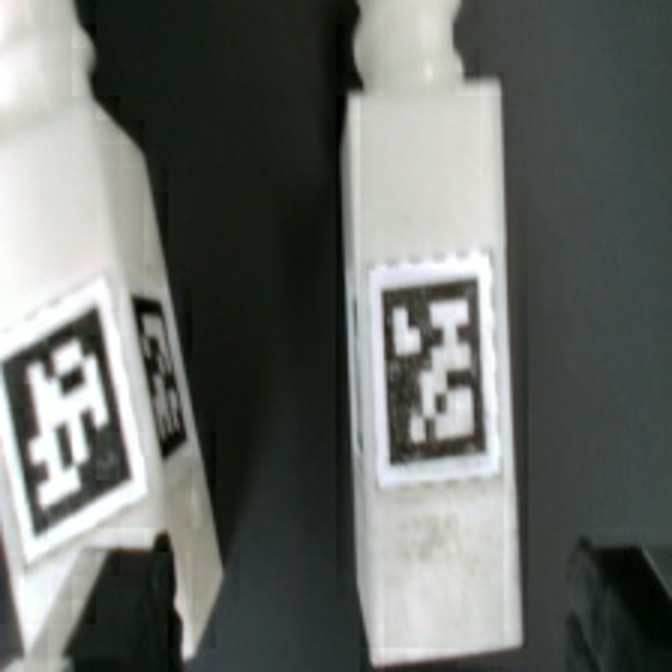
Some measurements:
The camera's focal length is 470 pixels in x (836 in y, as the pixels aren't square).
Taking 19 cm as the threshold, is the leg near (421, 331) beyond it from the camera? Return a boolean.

False

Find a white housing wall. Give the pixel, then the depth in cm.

No white housing wall in view.

